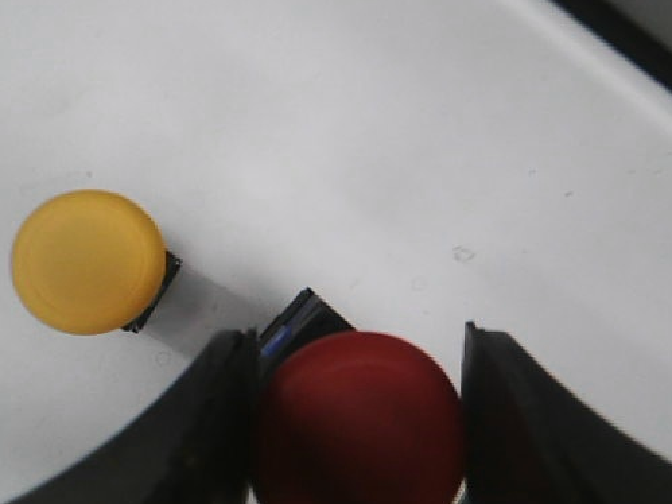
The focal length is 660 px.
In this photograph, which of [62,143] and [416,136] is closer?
[62,143]

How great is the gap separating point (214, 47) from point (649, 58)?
19.6cm

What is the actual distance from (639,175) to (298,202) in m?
0.158

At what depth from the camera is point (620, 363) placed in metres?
0.291

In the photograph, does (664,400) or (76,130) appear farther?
(664,400)

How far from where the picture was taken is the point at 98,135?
24.9 cm

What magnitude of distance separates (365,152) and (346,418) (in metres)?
0.176

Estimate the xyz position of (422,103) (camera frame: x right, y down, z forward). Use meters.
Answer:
(0.037, -0.063, 0.278)

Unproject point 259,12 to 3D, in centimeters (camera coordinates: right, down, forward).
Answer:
(-3.1, -9.7, 26.5)

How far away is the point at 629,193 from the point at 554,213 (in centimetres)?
3.9

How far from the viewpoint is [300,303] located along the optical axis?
192mm

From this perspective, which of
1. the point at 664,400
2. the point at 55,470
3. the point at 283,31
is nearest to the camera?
the point at 55,470

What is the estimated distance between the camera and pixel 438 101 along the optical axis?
28.0cm

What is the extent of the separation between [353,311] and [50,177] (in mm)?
124

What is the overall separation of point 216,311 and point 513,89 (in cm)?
15.9

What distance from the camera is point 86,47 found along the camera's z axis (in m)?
0.250

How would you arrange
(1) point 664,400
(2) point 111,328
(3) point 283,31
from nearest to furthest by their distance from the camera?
(2) point 111,328, (3) point 283,31, (1) point 664,400

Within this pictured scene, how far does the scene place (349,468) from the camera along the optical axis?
0.358 ft

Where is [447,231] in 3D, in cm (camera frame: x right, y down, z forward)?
(4.7, -0.9, 27.7)

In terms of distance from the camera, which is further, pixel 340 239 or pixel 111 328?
pixel 340 239

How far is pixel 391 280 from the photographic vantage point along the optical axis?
0.889 feet

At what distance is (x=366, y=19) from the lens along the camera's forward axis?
10.82 inches

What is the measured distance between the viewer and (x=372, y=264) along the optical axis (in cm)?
27.0
